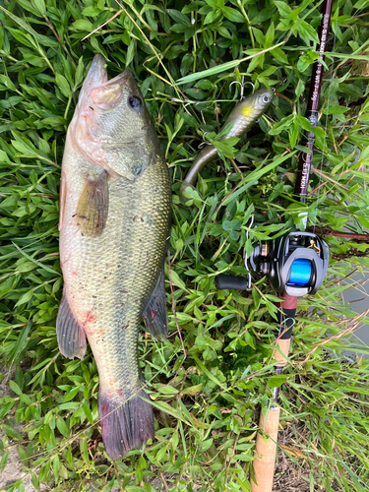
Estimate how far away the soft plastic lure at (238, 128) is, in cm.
44.7
